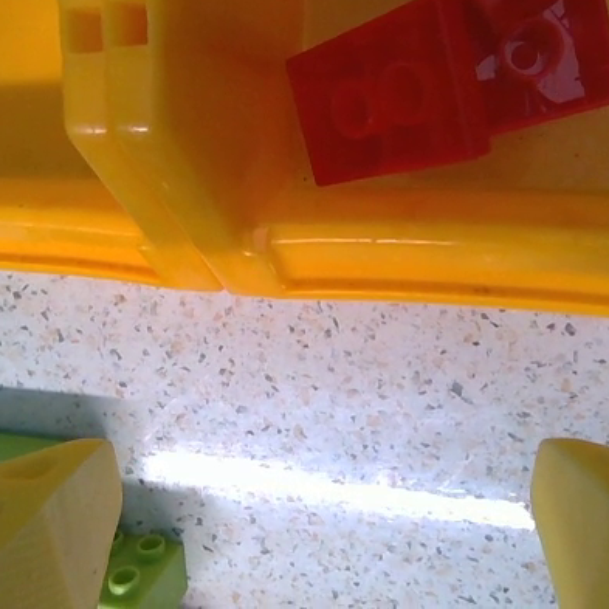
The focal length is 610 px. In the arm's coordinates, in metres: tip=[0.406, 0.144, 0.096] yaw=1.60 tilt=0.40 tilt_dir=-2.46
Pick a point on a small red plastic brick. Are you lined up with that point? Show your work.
Small red plastic brick: pixel (386, 93)
Where the gripper would land: (396, 322)
Gap right in the picture ~ 0.003 m
Gap up in the picture ~ 0.060 m
Picture right, in the arm's axes = (cos(yaw), sin(yaw)) = (cos(1.60), sin(1.60)) = (-0.029, 1.000)
Picture up, in the arm's axes = (-sin(yaw), cos(yaw)) = (-1.000, -0.029)
Move = gap right * picture right + gap up * picture up = 0.003 * (-0.029, 1.000) + 0.060 * (-1.000, -0.029) = (-0.060, 0.001) m
Goal = tip + move = (0.406, 0.144) + (-0.060, 0.001) = (0.346, 0.145) m
Distance to move = sqrt((-0.060)**2 + 0.001**2) = 0.060 m
Lined up (within 0.02 m)? 0.060 >= 0.02, so no
